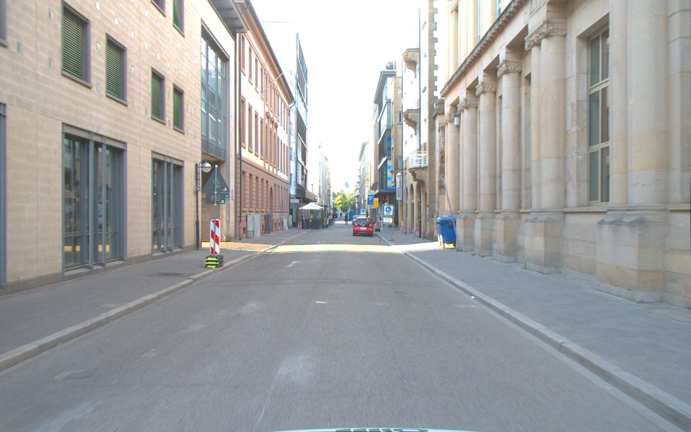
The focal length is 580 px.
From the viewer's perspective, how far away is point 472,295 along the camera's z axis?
12073 millimetres

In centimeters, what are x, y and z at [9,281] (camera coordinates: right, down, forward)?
(-641, 123, 1088)

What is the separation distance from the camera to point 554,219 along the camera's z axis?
14155 mm

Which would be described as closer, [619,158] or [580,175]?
[619,158]

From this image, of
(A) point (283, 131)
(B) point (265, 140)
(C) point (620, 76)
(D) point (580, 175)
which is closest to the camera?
(C) point (620, 76)

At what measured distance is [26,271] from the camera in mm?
11445

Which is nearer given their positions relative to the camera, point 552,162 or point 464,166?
point 552,162

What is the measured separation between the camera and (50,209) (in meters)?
12.4

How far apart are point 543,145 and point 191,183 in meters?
14.5

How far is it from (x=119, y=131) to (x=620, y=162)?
12730 millimetres

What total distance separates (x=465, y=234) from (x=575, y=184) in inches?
398

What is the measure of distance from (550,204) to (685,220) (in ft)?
16.7

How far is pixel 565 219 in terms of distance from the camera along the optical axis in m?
14.1

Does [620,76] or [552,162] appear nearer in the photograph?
[620,76]

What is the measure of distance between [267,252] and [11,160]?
16099mm

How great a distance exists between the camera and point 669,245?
957 centimetres

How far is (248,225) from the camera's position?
36.8m

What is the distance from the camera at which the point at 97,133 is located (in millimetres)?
14702

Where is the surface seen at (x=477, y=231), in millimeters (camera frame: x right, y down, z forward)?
(4682, 678, 21548)

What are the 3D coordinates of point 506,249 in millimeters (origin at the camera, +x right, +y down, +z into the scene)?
(4767, 1088, 17803)

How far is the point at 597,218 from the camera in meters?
12.5

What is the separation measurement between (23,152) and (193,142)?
1288cm

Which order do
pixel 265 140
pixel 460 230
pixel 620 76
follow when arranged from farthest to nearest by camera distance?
pixel 265 140 → pixel 460 230 → pixel 620 76
